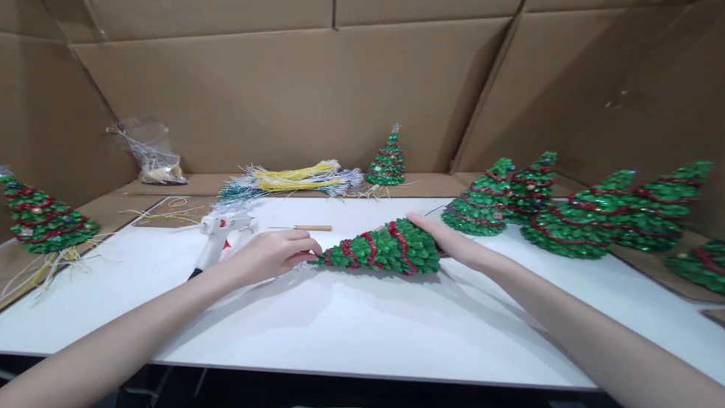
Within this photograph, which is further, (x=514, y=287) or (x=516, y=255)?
(x=516, y=255)

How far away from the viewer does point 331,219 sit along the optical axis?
1.575 ft

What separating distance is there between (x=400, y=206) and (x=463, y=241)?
25.8cm

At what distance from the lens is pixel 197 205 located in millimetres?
460

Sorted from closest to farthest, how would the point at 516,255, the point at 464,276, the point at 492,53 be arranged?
the point at 464,276 → the point at 516,255 → the point at 492,53

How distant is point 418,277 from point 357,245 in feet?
0.360

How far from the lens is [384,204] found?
552 mm

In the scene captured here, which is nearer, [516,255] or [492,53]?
[516,255]

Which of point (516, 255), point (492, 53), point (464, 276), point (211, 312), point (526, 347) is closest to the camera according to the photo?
point (211, 312)

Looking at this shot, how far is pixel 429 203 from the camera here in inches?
22.88

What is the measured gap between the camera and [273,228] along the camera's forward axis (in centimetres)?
43.7

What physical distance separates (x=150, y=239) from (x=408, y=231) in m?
0.434

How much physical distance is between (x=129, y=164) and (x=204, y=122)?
298 mm

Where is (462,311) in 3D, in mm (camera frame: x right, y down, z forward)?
(113, 171, 327)

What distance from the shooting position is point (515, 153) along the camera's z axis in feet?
2.372

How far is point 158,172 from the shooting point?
51.9 cm

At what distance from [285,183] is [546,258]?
498mm

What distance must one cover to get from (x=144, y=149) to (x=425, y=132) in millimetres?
793

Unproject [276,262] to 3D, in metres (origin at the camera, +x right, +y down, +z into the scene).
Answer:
(-0.101, 0.090, 0.260)

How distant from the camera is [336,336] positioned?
0.263 m

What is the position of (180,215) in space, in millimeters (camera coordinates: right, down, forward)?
(-392, 34, 427)

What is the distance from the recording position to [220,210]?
458 mm

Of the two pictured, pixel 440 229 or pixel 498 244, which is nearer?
pixel 440 229
